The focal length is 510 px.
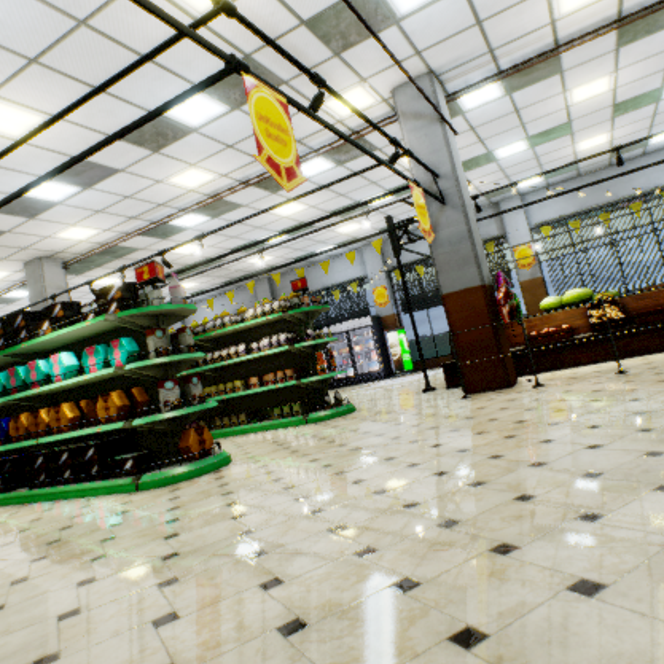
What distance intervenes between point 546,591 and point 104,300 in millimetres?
5662

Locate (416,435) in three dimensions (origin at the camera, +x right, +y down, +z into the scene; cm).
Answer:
(85, 102, 521)

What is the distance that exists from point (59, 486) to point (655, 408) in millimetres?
6239

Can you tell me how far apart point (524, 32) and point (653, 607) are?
797 centimetres

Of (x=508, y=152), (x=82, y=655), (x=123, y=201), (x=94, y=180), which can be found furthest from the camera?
(x=508, y=152)

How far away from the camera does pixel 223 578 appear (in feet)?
8.03

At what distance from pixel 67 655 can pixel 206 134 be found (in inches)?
305

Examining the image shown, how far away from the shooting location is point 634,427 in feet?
11.9

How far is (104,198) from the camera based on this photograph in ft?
32.4

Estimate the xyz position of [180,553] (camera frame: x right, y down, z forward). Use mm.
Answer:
(-868, 1256, 2988)

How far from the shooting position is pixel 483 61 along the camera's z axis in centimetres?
779

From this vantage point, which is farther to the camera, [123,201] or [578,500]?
[123,201]

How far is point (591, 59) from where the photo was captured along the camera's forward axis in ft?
27.9

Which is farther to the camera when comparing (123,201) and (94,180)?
(123,201)

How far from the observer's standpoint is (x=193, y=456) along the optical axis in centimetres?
576

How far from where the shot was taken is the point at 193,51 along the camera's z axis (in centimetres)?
612

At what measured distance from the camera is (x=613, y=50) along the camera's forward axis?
8.33m

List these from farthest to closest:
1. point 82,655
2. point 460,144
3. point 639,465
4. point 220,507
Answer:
point 460,144
point 220,507
point 639,465
point 82,655

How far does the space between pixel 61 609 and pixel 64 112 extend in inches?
142

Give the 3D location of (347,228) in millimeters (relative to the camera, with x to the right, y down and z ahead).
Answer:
(499, -3352, 16103)

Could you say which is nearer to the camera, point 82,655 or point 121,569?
point 82,655

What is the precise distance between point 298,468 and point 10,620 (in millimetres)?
2586

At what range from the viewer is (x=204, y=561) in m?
2.76
